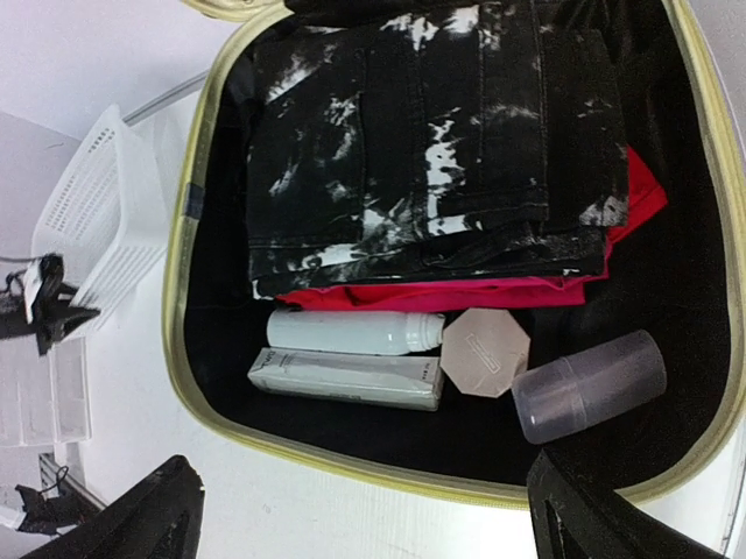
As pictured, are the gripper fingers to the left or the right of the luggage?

right

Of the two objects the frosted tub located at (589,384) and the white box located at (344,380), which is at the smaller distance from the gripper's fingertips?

the frosted tub

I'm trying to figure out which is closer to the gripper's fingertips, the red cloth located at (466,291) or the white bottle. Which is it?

the red cloth

